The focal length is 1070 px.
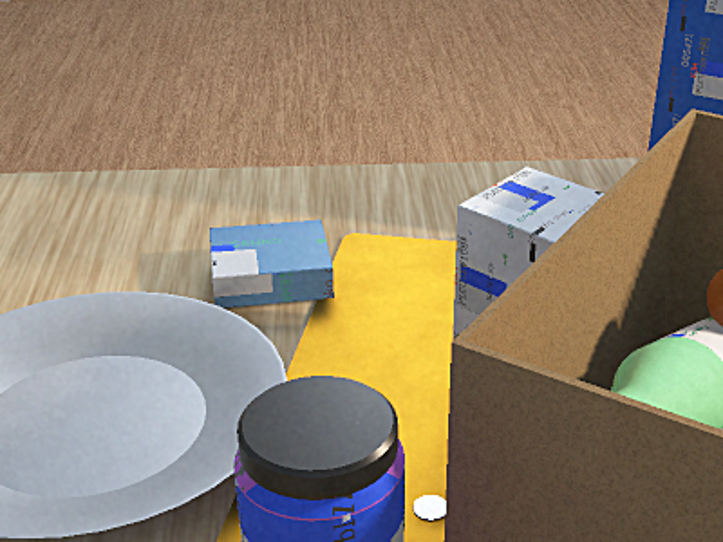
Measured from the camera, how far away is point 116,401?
683 mm

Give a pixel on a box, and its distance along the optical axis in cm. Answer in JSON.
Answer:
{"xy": [270, 264], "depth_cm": 77.8}

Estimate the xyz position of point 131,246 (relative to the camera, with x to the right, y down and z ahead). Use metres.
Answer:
(-0.181, -0.019, 0.862)

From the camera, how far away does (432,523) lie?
0.585 m

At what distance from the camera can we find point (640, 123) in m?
2.675

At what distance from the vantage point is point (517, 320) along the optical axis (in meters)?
0.484

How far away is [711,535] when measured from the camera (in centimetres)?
40.4

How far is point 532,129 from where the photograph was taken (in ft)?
8.691

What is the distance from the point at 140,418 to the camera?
66.8 cm

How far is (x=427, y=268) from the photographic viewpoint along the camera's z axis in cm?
82.2
